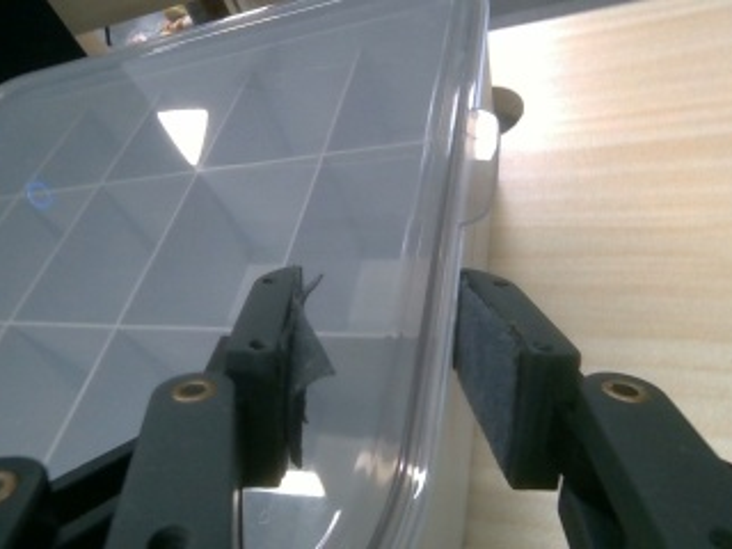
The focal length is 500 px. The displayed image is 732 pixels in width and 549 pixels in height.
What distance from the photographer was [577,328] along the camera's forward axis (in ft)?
0.613

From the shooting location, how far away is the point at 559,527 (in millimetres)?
153

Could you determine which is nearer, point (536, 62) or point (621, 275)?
point (621, 275)

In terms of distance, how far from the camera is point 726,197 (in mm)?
200

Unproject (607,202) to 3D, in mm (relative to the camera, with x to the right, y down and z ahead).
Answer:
(101, -30, 215)

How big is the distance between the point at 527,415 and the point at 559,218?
16.2 cm

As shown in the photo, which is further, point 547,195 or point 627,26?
point 627,26

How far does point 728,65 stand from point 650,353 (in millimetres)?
156

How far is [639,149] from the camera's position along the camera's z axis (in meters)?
0.226

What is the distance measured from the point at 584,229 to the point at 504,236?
0.032 meters

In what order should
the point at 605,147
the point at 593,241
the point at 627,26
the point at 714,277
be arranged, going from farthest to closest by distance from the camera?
the point at 627,26, the point at 605,147, the point at 593,241, the point at 714,277

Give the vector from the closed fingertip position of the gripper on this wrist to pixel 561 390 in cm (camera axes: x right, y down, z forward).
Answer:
(2.6, 1.0, -3.9)

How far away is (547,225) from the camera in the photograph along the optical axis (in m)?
0.218

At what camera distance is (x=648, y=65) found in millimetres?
256

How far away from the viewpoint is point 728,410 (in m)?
0.158

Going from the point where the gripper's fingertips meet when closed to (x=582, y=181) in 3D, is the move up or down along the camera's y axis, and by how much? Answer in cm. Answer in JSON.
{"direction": "up", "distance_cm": 4.7}

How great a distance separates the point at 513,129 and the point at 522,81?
0.129 ft

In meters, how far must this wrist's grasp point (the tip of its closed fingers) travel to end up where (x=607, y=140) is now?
0.177

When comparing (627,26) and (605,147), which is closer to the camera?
(605,147)

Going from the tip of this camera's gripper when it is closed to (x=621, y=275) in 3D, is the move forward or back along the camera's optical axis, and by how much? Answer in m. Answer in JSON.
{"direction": "forward", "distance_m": 0.082}

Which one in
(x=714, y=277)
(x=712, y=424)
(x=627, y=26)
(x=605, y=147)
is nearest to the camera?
(x=712, y=424)

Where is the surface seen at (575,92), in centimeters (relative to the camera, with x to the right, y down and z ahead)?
(10.7, -9.3, 26.0)

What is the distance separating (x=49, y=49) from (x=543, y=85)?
135.4 centimetres

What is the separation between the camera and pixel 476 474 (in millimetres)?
168

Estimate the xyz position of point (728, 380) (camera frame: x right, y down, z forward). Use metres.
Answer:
(0.114, 0.033, 0.163)

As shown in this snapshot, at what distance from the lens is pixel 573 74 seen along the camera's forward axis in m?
0.269
